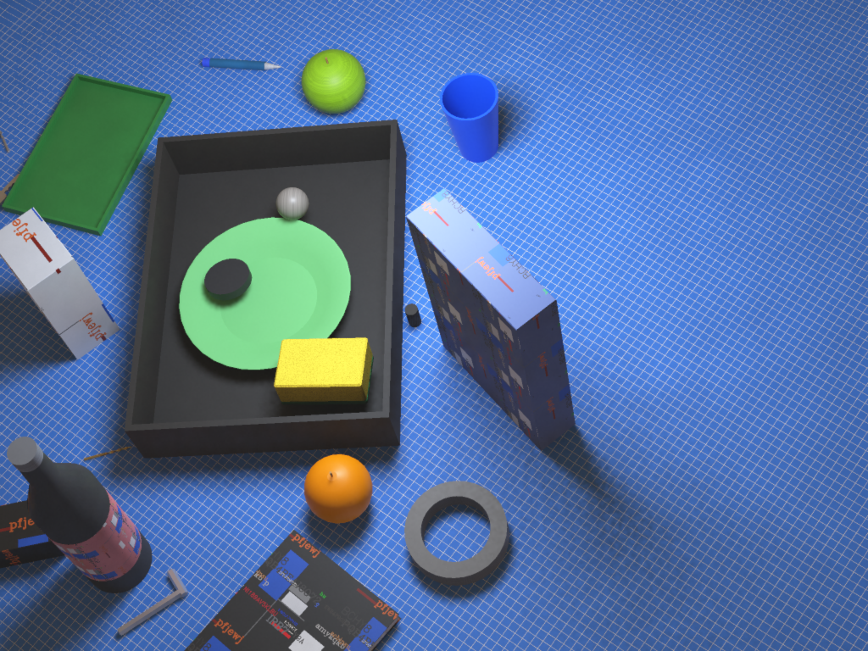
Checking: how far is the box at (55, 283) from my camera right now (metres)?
1.81 m
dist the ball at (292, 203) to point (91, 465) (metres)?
0.39 m
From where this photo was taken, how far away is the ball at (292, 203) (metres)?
1.93 m
